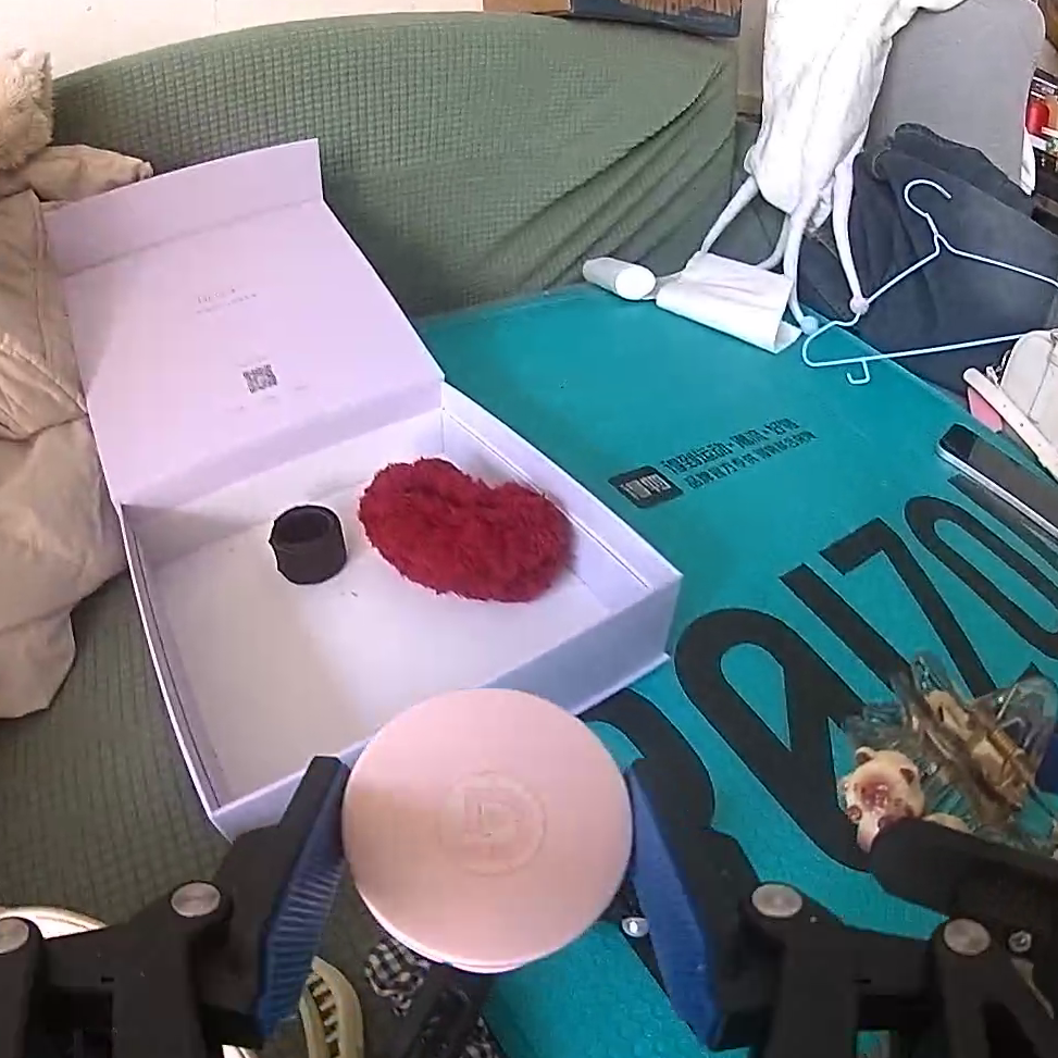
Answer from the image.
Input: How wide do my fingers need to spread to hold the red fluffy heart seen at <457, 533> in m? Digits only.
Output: 0.072
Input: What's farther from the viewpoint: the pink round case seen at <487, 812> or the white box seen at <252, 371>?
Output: white box
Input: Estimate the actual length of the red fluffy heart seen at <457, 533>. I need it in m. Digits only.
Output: 0.131
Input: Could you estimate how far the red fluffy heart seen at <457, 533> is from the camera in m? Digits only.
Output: 0.387
